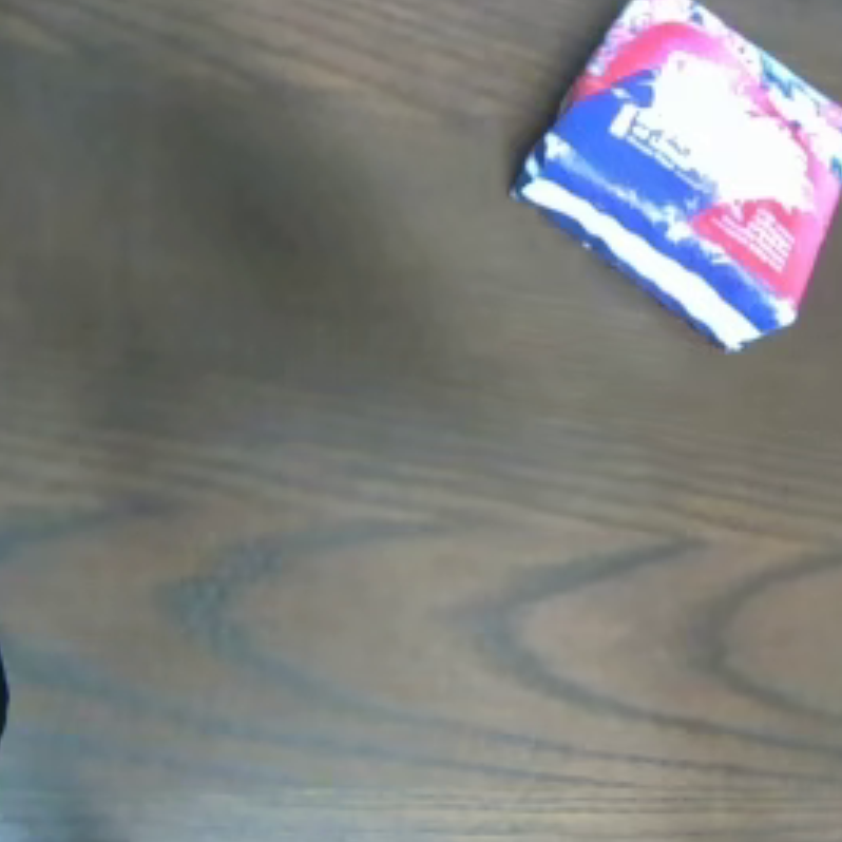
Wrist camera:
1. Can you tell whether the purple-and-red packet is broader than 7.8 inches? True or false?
False.
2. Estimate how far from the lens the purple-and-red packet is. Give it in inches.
18.3 inches.
